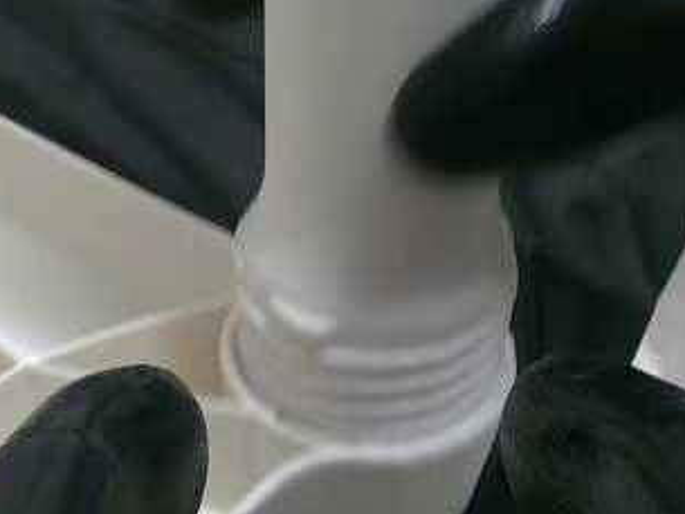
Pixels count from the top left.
Prompt: How far off is the surface at (376, 176) from whoever took this picture (mm)? Just the number.
Response: 125

Prompt: How far off is the surface at (477, 142) from whoever took this picture (mm)? Just the number.
Response: 111

Prompt: How far off is the surface at (647, 393) from whoever took this picture (mm)? Just the number.
Response: 81

Prompt: How far off is the surface at (481, 149) from whoever took this picture (mm)? Just the number.
Response: 112

Prompt: How far off is the surface at (665, 488) from whoever took this picture (mm)? Just the number.
Response: 69

Prompt: How far off is the surface at (515, 30) from whoever took this picture (mm)? Just the number.
Response: 106

Prompt: Please tell me the depth of the surface at (338, 465) as seen from the camera. Measure in mm. Just the number.
Response: 158

